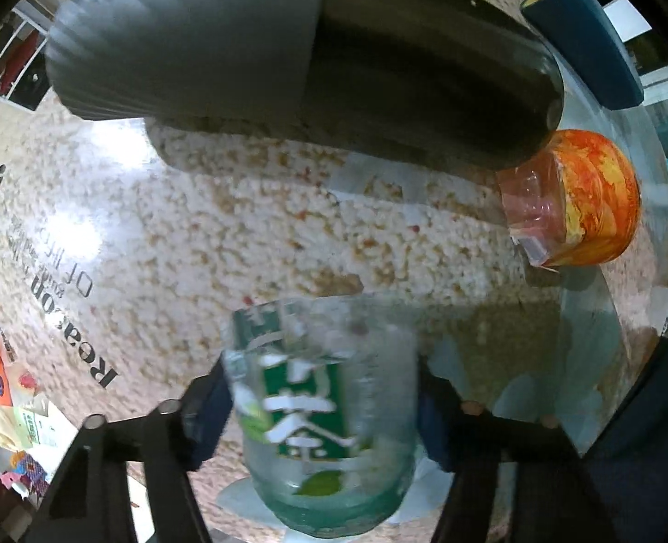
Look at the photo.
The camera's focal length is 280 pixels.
the green label at [326, 409] to the speckled table at [220, 229] straight line (m) = 0.086
the spot at pixel [270, 448] to the spot at pixel [482, 175] straight line (m) = 0.149
the spot at pixel [518, 227] to the spot at pixel [190, 109] straight line (m) = 0.148
the spot at pixel [355, 182] to the spot at pixel [401, 461] straight line (m) = 0.110
the speckled table at [220, 229] camera distance (m) = 0.115
the green label at [326, 409] camera depth (m) = 0.069
